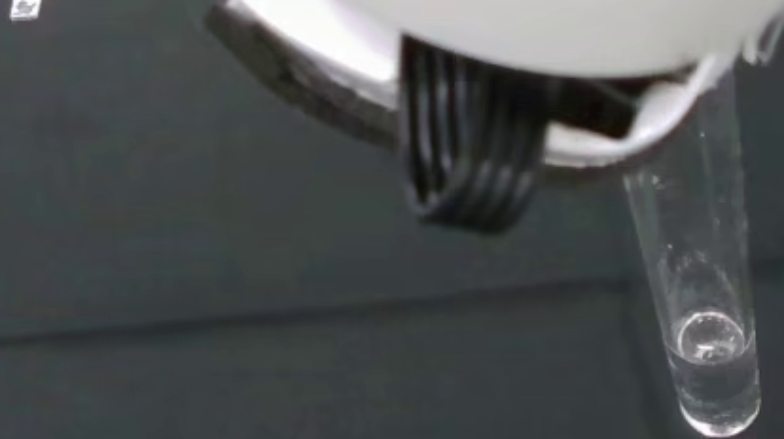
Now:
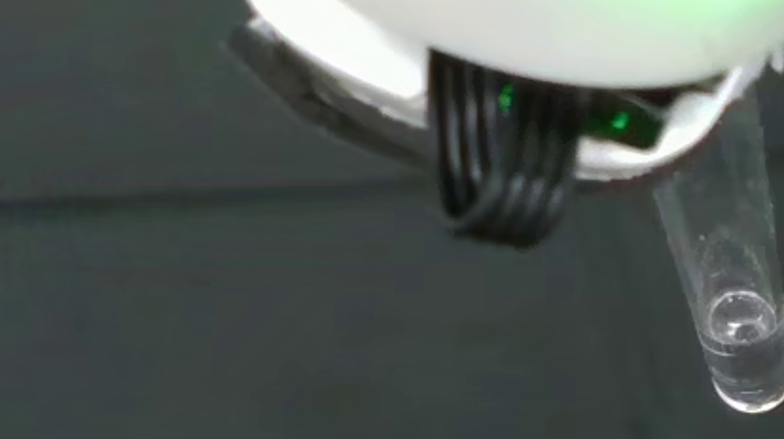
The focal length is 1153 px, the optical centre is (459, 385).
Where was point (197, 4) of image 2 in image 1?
[273, 142]
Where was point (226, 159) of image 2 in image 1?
[299, 281]
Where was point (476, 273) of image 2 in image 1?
[527, 377]
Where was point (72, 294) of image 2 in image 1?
[163, 407]
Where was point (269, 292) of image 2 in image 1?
[338, 400]
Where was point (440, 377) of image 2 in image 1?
out of view
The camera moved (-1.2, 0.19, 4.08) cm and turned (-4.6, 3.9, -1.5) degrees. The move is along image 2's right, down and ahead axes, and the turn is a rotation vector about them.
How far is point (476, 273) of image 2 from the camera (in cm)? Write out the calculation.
Match in image 1: (527, 377)
Lens distortion: small
Without the rotation = (527, 377) rotated by (4.6, -3.9, 1.5) degrees = (450, 285)
Shift in x = 450 - 476 = -26 px
Pixels from centre = 450 - 459 = -9 px
Depth = (focal length * move right - pixels from centre * move ahead) / shift = (1153 * (-1.2) - (-9) * 4.08) / (-26) = (-1383.6 - (-36.72)) / (-26) = -1346.88 / (-26) = 51.8 cm
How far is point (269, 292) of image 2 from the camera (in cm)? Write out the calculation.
Match in image 1: (338, 400)
Lens distortion: small
Without the rotation = (338, 400) rotated by (4.6, -3.9, 1.5) degrees = (258, 303)
Shift in x = 258 - 269 = -11 px
Pixels from centre = 258 - 459 = -201 px
Depth = (focal length * move right - pixels from centre * move ahead) / shift = (1153 * (-1.2) - (-201) * 4.08) / (-11) = (-1383.6 - (-820.08)) / (-11) = -563.52 / (-11) = 51.2 cm
